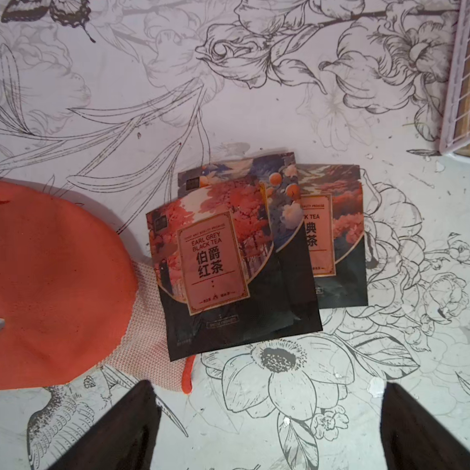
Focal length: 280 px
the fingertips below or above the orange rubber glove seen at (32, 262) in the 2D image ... below
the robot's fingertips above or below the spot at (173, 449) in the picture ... above
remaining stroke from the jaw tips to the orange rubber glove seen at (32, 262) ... 84 mm
